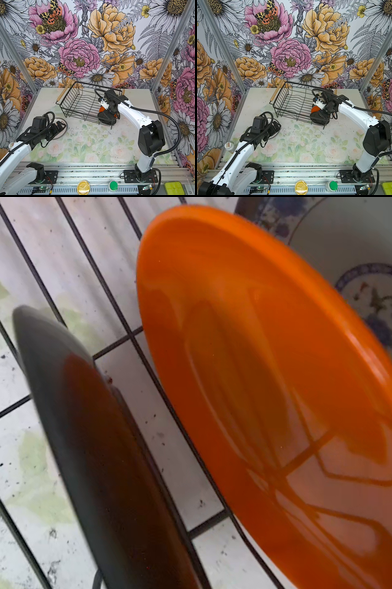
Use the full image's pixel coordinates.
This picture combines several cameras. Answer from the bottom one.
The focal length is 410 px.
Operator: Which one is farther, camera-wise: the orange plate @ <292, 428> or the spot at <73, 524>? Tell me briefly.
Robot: The spot at <73, 524> is farther.
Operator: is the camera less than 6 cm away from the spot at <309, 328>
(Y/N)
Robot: N
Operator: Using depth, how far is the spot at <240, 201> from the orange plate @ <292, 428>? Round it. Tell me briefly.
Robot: Looks like 9 cm.
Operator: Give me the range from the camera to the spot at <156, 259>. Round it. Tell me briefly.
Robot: About 15 cm.
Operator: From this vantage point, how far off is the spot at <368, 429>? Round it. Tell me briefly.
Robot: The spot at <368, 429> sits about 10 cm away.
